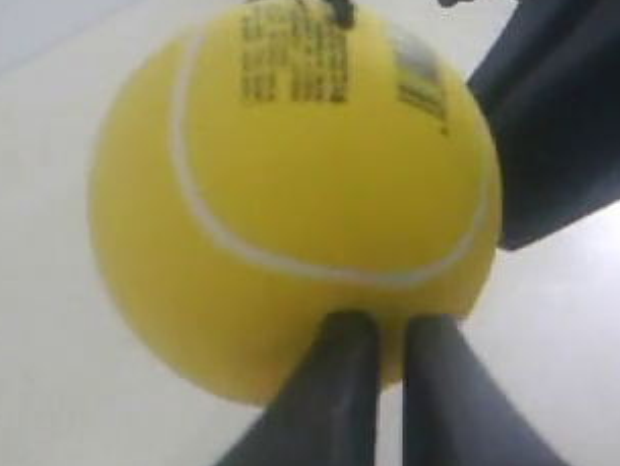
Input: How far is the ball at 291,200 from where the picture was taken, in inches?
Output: The ball at 291,200 sits about 5.0 inches away.
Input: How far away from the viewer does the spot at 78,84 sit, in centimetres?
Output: Looks like 68.9 centimetres.
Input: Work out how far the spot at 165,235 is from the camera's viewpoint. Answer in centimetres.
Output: That's 13.0 centimetres.
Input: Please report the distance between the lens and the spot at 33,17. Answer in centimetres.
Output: That's 71.5 centimetres.
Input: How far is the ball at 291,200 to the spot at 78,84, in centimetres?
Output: They're about 59.0 centimetres apart.
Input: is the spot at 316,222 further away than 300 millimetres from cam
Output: No.
